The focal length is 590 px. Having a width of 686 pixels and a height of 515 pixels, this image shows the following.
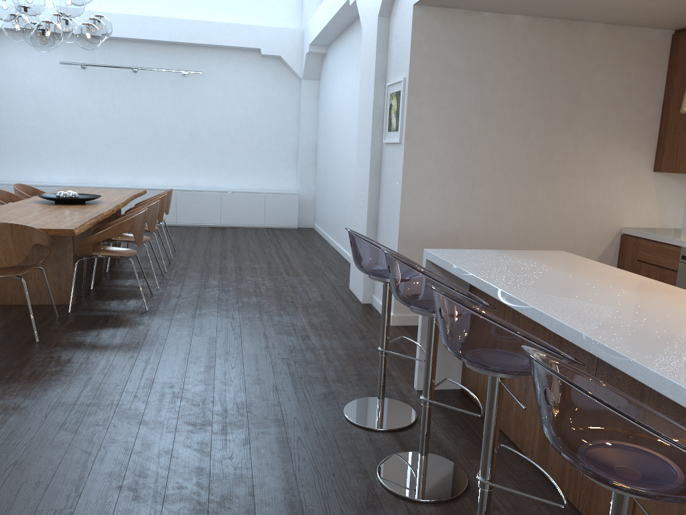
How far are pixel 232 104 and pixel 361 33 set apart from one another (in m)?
3.84

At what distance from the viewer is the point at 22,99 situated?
9627 millimetres

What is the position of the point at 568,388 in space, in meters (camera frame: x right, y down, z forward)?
(0.43, 0.25, 1.12)

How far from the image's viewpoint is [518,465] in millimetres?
2777

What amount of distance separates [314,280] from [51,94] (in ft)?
20.5

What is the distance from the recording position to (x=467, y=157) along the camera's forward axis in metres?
4.77

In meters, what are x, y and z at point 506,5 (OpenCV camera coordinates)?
(1.20, -1.85, 4.36)

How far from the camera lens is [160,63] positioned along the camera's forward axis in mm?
9923

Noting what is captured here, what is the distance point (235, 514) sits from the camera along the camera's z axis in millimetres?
2303

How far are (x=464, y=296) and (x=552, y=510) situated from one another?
99 centimetres

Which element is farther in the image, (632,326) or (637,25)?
(637,25)

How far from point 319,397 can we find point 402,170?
2.05 meters

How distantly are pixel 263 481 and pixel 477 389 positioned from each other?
141 cm

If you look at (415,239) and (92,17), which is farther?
(92,17)

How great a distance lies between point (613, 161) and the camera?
5.02 meters

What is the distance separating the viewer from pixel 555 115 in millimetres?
4843

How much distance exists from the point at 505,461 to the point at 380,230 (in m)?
2.84

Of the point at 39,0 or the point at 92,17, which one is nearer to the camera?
the point at 39,0

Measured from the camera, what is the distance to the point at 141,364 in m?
3.79

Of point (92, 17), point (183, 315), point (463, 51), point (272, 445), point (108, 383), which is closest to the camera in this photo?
point (272, 445)

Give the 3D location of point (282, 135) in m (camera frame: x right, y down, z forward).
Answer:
(-1.07, -2.16, 10.52)

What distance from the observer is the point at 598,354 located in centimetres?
185

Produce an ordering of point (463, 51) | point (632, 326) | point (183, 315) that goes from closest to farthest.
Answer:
point (632, 326), point (463, 51), point (183, 315)
